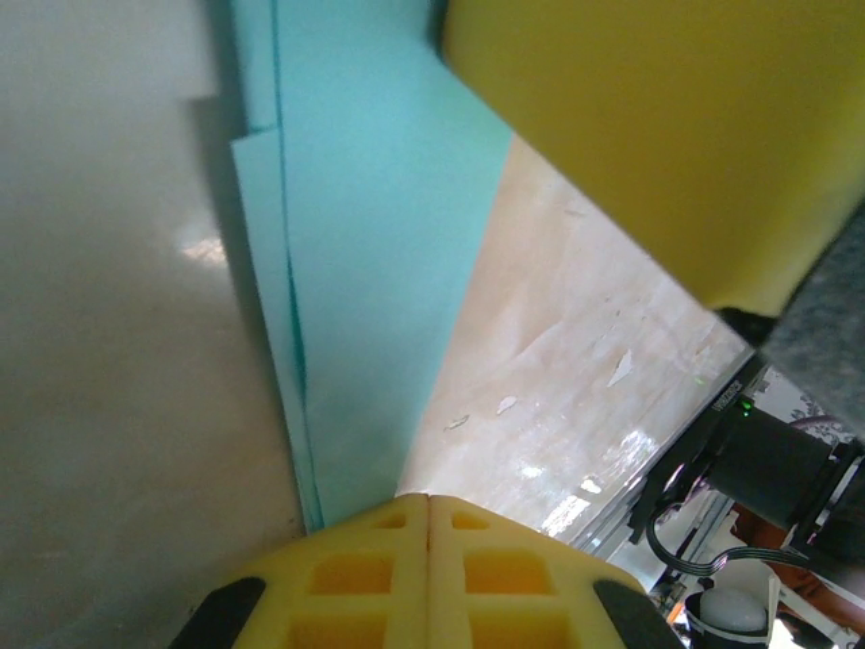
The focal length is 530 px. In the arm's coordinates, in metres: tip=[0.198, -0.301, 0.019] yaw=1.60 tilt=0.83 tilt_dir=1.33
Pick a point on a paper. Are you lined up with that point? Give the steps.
Paper: pixel (371, 181)
Where the gripper would land if lowered straight down: (402, 500)
Offset right in the image ≈ -0.004 m
Offset up in the image ≈ 0.062 m
Image right, in the arm's axes = (cos(yaw), sin(yaw)) = (cos(1.60), sin(1.60)) = (-0.029, 1.000)
Image up, in the arm's axes = (-sin(yaw), cos(yaw)) = (-1.000, -0.029)
Move = offset right × image right + offset up × image up = -0.004 × (-0.029, 1.000) + 0.062 × (-1.000, -0.029) = (-0.062, -0.006) m
New position = tip + move = (0.198, -0.301) + (-0.062, -0.006) = (0.136, -0.307) m
Distance to move = √((-0.062)² + (-0.006)²) = 0.062 m
Lined up (within 0.02 m)? 0.062 ≥ 0.02, so no
